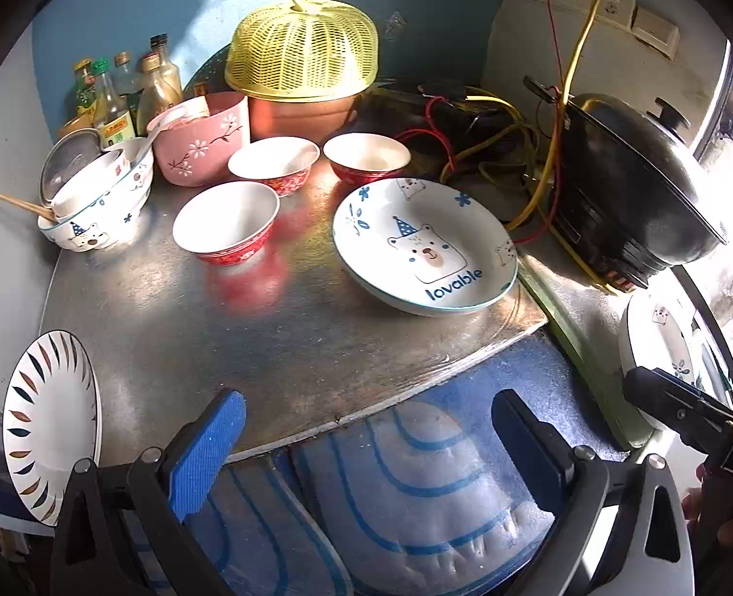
Measure the straight-line distance from the surface at (282,62) to the surface at (607,247). (in centimetres) Just about 46 centimeters.
Measure the straight-line distance from the surface at (544,486) to the surface at (340,249). (in centimetres) Just about 23 centimeters.
Measure the straight-line distance from the surface at (299,185) to the surface at (175,330). (in centimetres) Just about 22 centimeters.
Tell me how far into the scene the surface at (544,486) sits, measured from the camera. (in centimetres) Roughly 6 centimeters.
